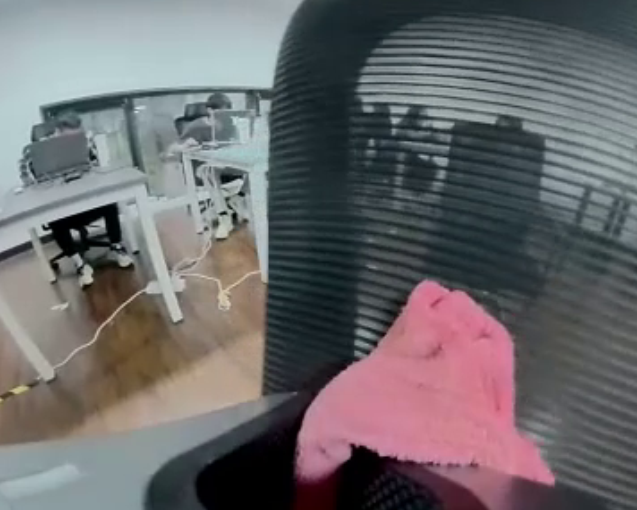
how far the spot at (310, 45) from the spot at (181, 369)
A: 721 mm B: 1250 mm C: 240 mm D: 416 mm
B
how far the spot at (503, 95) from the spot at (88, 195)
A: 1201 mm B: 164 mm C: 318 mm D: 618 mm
A
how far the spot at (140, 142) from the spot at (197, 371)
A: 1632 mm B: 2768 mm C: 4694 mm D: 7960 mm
B
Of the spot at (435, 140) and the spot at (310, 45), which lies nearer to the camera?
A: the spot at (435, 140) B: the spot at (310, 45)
A
